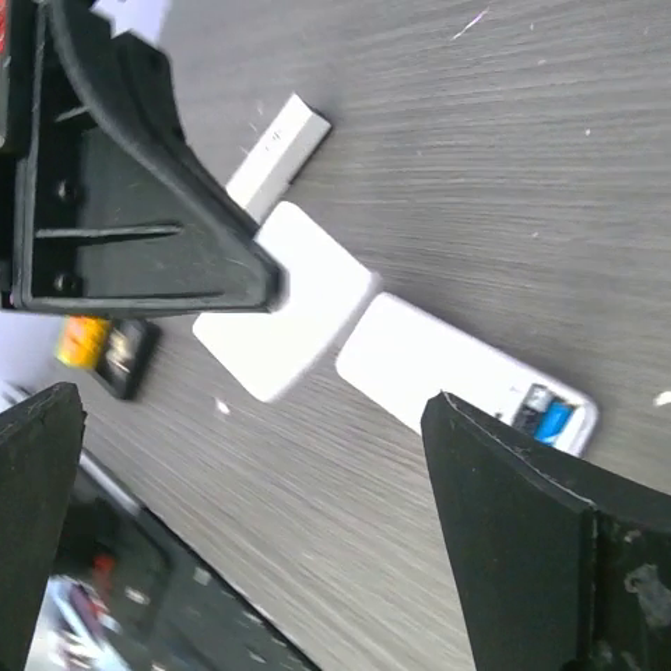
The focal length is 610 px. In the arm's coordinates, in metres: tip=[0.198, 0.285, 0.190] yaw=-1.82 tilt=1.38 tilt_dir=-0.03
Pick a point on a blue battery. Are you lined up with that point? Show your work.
Blue battery: pixel (558, 413)
Spot straight below the gripper: (566, 484)
Gap right in the image ≈ 0.008 m
Gap up in the image ≈ 0.027 m
Image right, in the arm's axes = (cos(yaw), sin(yaw)) = (cos(-1.82), sin(-1.82)) = (-0.247, -0.969)
Image up, in the arm's axes = (-sin(yaw), cos(yaw)) = (0.969, -0.247)
Move = gap right × image right + gap up × image up = 0.008 × (-0.247, -0.969) + 0.027 × (0.969, -0.247) = (0.024, -0.014) m
Goal = tip + move = (0.198, 0.285) + (0.024, -0.014) = (0.222, 0.271) m
Distance to move = √(0.024² + (-0.014)²) = 0.028 m
Lined up (within 0.02 m)? 0.028 ≥ 0.02, so no
